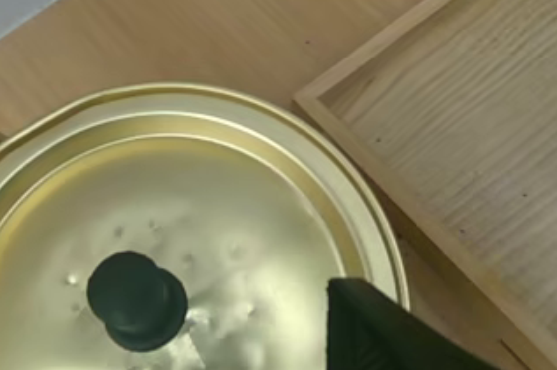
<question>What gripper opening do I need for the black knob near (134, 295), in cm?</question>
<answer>2.4 centimeters</answer>
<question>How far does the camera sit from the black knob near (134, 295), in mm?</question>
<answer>200 millimeters</answer>
